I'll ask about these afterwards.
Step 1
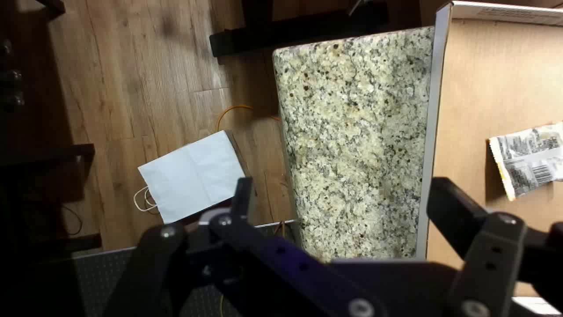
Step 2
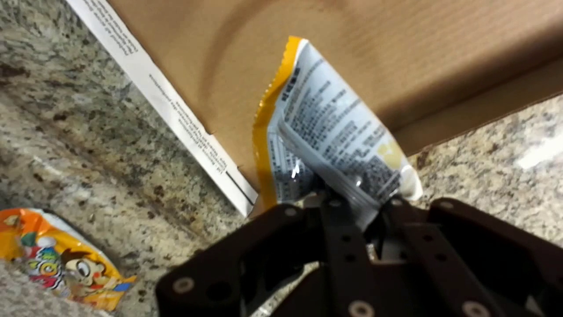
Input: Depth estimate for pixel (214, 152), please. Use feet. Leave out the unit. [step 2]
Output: 1.0
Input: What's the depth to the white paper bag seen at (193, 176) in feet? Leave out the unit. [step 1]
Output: 4.0
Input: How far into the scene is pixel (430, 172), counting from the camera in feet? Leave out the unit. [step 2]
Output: 1.0
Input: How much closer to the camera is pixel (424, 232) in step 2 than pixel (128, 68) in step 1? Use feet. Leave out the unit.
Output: 3.9
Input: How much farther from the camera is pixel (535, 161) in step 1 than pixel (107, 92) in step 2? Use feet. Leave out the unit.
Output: 0.5
